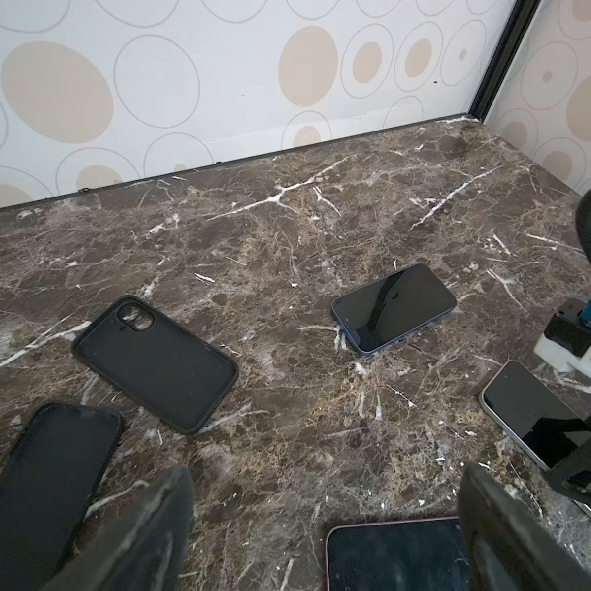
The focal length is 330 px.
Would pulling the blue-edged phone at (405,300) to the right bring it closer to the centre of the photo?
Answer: no
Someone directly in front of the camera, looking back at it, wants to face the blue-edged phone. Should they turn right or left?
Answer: left
